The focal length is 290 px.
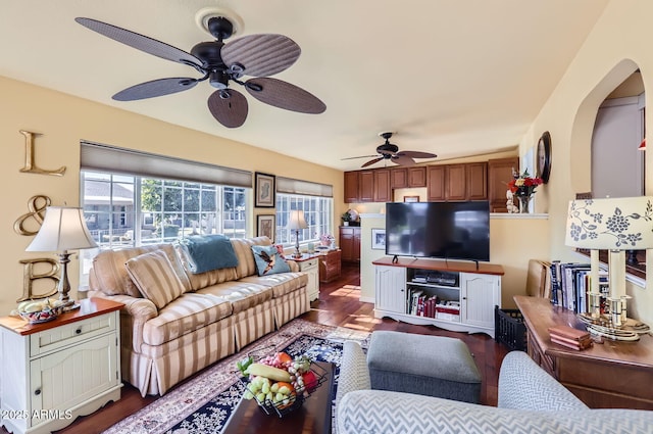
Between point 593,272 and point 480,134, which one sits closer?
point 593,272

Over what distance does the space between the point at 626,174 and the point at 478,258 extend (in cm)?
141

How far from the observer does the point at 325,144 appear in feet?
14.5

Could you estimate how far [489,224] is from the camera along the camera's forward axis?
3123 millimetres

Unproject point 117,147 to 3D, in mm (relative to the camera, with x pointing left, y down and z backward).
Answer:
(1961, -652, -2707)

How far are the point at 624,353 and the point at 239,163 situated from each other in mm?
3988

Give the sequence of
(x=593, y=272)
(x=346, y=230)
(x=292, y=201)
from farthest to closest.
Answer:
(x=346, y=230), (x=292, y=201), (x=593, y=272)

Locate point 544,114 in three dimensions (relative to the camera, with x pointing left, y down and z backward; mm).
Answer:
(-2361, -1106, -3121)

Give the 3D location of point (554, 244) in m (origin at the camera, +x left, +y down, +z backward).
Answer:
(-2.25, 0.27, -2.84)

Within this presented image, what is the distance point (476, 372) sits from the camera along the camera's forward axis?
5.50 feet

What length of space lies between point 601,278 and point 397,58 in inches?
72.9

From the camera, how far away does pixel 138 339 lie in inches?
82.1

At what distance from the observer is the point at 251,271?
11.5 ft

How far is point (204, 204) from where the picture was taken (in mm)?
3742

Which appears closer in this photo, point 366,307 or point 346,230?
point 366,307

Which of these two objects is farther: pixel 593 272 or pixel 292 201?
pixel 292 201

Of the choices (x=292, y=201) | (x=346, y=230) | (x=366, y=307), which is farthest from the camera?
(x=346, y=230)

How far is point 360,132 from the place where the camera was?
3809mm

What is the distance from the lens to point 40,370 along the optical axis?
1654 millimetres

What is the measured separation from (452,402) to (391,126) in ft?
11.1

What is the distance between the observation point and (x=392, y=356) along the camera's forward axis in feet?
5.89

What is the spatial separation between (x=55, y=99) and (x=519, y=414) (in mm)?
3369

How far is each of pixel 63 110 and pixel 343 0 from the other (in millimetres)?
2408
